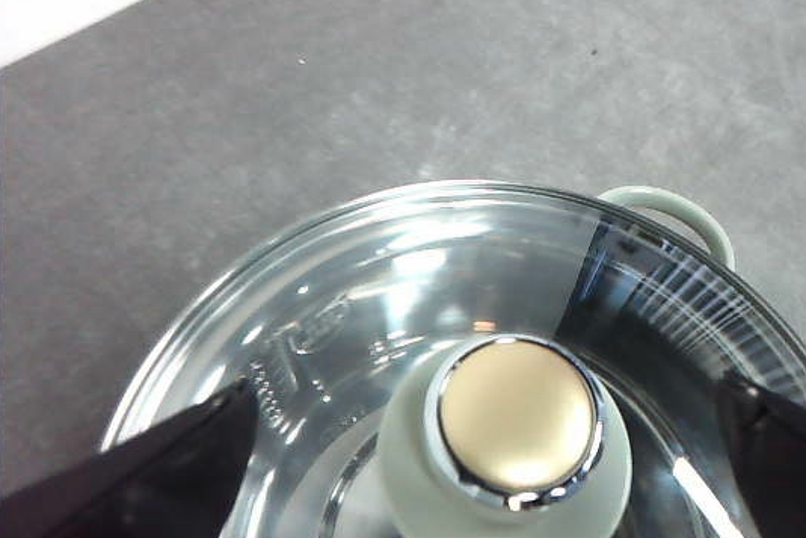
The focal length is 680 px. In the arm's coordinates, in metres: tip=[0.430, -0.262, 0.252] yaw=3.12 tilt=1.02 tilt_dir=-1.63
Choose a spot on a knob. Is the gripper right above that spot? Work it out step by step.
Knob: at (512, 437)
Where the gripper would land: (480, 470)
Offset right in the picture: about 0.008 m
Offset up in the picture: about 0.008 m
Picture right, in the arm's axes = (cos(yaw), sin(yaw)) = (cos(3.12), sin(3.12)) = (-1.000, 0.022)
Picture up, in the arm's axes = (-sin(yaw), cos(yaw)) = (-0.022, -1.000)
Move = offset right * picture right + offset up * picture up = 0.008 * (-1.000, 0.022) + 0.008 * (-0.022, -1.000) = (-0.008, -0.008) m
Goal = tip + move = (0.430, -0.262) + (-0.008, -0.008) = (0.422, -0.270) m
Distance to move = sqrt((-0.008)^2 + (-0.008)^2) = 0.011 m
Lined up (within 0.02 m)? 0.011 < 0.02, so yes
